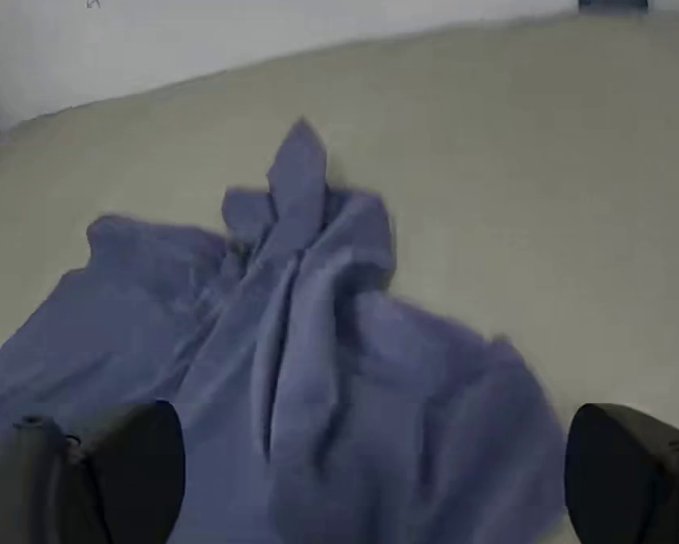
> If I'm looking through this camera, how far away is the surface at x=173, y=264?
about 39.4 cm
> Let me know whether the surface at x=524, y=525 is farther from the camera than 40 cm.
nope
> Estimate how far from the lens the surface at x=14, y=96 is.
about 114.6 cm
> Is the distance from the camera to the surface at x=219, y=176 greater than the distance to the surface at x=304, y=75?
nope
